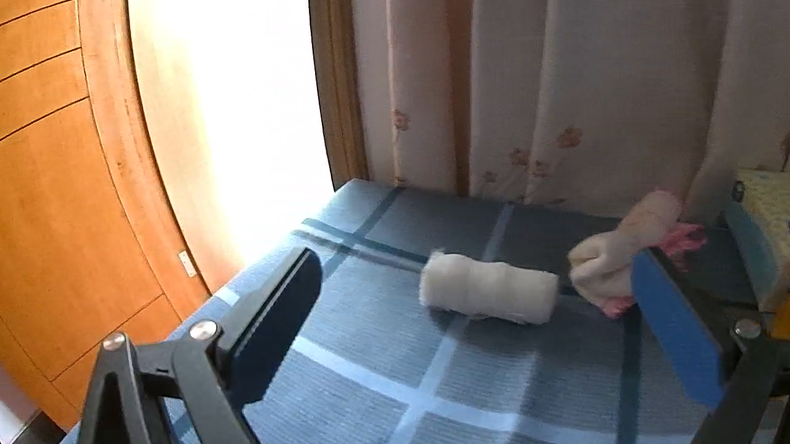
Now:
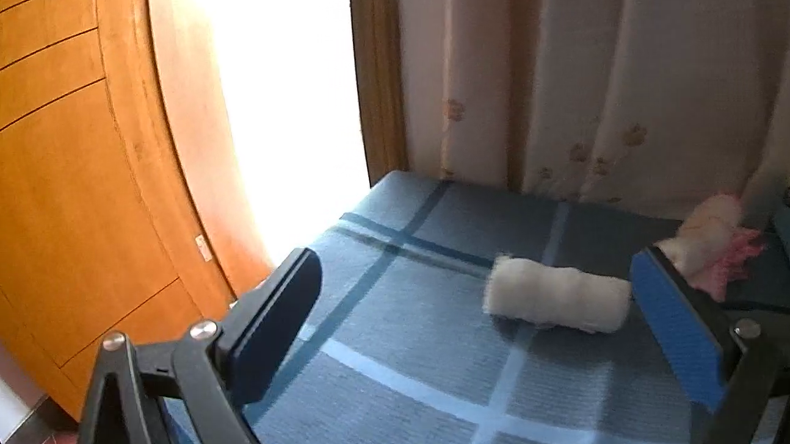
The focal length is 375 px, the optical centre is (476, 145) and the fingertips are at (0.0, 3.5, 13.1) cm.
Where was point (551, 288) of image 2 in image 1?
[480, 281]
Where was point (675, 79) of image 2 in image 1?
[606, 81]
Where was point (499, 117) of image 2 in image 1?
[441, 125]
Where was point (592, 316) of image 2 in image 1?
[520, 307]
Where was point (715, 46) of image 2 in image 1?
[647, 47]
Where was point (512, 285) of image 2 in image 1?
[444, 278]
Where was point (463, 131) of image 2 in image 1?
[409, 140]
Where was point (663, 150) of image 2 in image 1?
[602, 151]
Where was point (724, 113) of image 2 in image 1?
[661, 112]
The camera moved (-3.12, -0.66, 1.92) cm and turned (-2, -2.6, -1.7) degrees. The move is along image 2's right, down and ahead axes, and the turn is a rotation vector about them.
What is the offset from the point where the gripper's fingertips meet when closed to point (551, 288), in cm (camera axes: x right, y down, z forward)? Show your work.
Match in image 1: (480, 281)
Lens distortion: too large to triangulate
Depth by eye ~ 18.7 cm
Right of the camera ~ 4.0 cm
Down from the camera ~ 7.7 cm
From the fingertips = (right, down, depth) - fingertips = (4.0, 7.7, 18.7) - (0.0, 3.5, 13.1) = (4.0, 4.2, 5.6) cm
Between the fingers? no
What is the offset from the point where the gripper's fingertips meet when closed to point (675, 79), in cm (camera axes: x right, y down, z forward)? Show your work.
Match in image 1: (606, 81)
Lens distortion: too large to triangulate
Depth by eye ~ 22.9 cm
Right of the camera ~ 13.7 cm
Down from the camera ~ -4.5 cm
From the fingertips = (right, down, depth) - fingertips = (13.7, -4.5, 22.9) - (0.0, 3.5, 13.1) = (13.7, -8.0, 9.8) cm
Between the fingers? no
